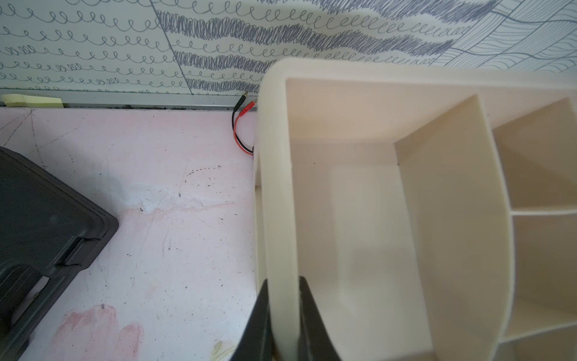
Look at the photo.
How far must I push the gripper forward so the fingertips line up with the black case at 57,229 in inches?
Close to 4.7 in.
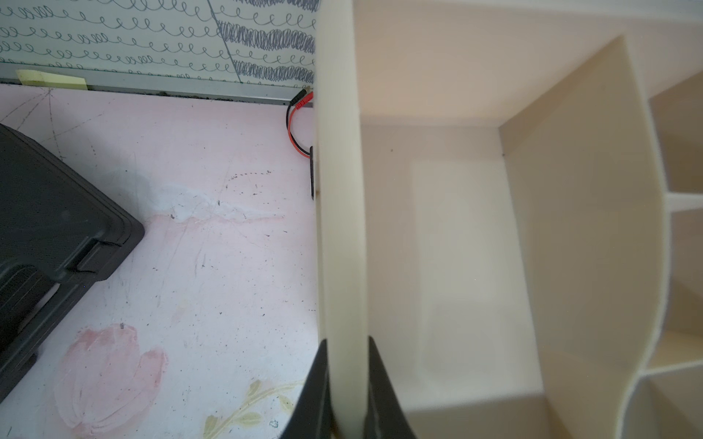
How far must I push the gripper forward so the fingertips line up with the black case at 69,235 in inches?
Close to 5.5 in.
